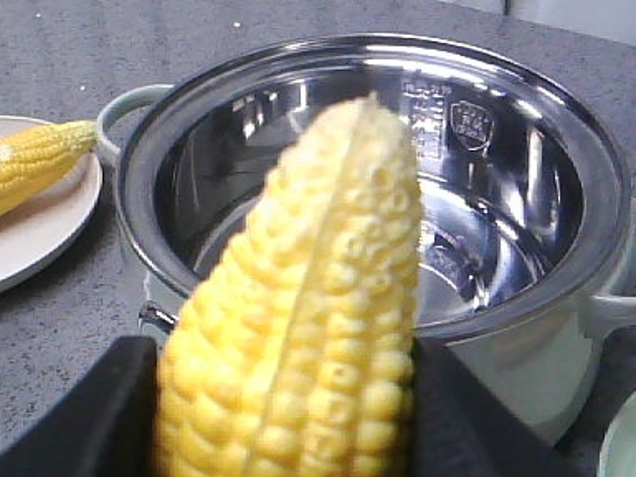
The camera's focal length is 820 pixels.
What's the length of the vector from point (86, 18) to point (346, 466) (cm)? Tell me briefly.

Between point (86, 18) and point (346, 466), the distance is 77.1 cm.

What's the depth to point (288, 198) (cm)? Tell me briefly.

Judging by eye, point (288, 198) is 10.1 cm from the camera.

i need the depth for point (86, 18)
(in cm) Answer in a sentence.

From where the picture was taken, point (86, 18) is about 79.3 cm away.

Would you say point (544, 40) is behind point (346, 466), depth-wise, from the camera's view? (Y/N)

Y.

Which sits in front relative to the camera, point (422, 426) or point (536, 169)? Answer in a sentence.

Looking at point (422, 426) and point (536, 169), what sits nearer the lens is point (422, 426).

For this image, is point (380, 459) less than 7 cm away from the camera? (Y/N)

N.

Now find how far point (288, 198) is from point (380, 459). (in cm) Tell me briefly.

The distance separating point (380, 459) and point (288, 198) is roughly 3.4 cm.

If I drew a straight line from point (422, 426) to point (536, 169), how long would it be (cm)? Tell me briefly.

Point (422, 426) and point (536, 169) are 33.0 cm apart.

